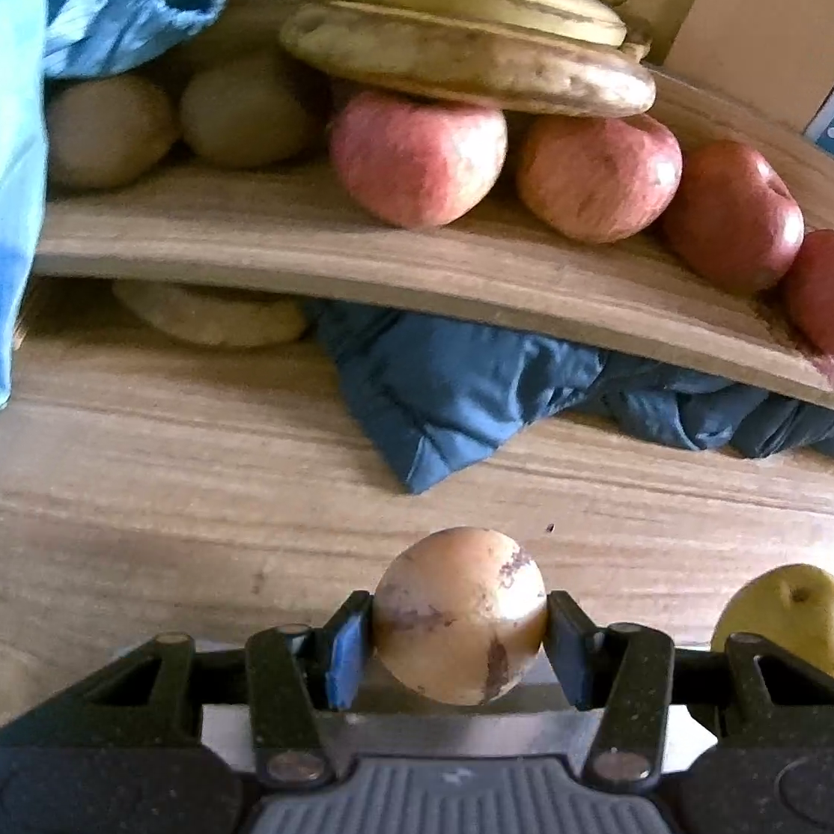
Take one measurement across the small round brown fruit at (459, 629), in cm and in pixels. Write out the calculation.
Real span ≈ 4.5 cm
Edge pixels: (459, 528), (459, 704)
Span in the image = 704 − 528 = 176 px
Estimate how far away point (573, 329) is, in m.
0.200
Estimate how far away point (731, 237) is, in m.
0.199
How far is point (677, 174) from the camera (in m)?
0.183
